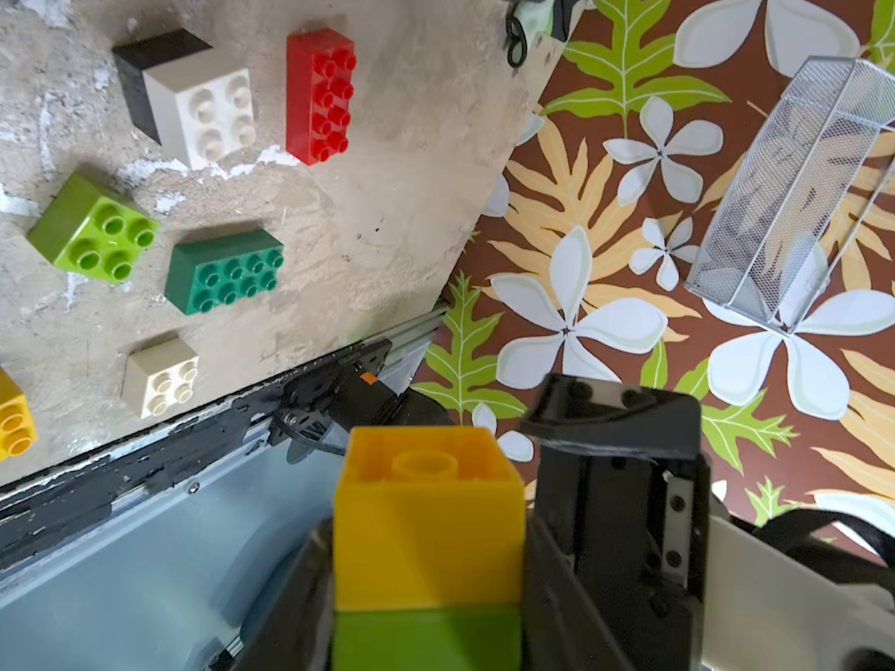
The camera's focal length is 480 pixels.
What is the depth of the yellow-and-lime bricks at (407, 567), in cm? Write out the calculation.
Physical span ≈ 3.2 cm
Opposite edges: (334, 566), (523, 569)
Apparent span = √((523 − 334)² + (569 − 566)²) = 189 px
Depth = focal length × physical span / apparent span = 480 × 3.2 / 189 = 8.1 cm
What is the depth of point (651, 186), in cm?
68.0
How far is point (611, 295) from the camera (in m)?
0.708
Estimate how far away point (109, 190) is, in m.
0.207
